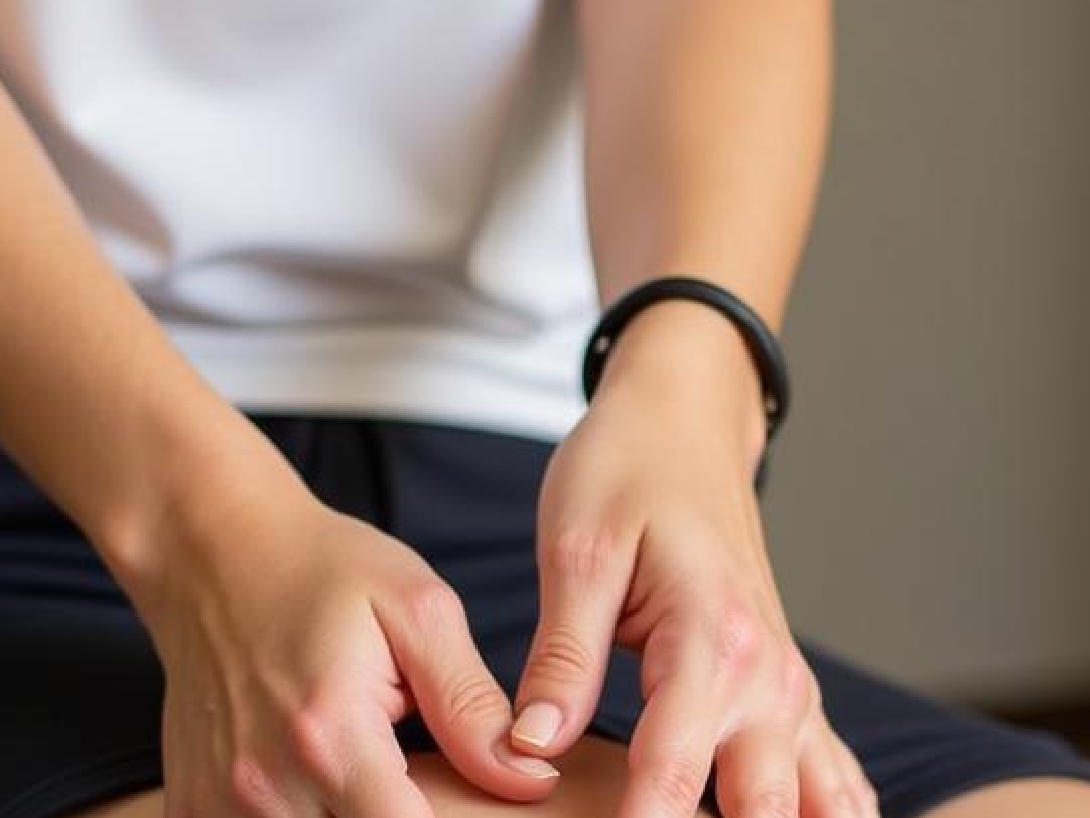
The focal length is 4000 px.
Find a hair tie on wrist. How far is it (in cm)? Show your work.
Position in the image: (712, 299)
Edge pixels: (609, 307), (790, 383)
Span in the image = √((790 - 609)² + (383 - 307)²) = 196 px
Real span ≈ 5.6 cm
Distance from the camera = focal length · real span / span in the image = 4000 · 5.6 / 196 = 114.3 cm
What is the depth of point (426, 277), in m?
1.25
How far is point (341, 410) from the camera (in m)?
1.23
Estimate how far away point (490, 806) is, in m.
1.00
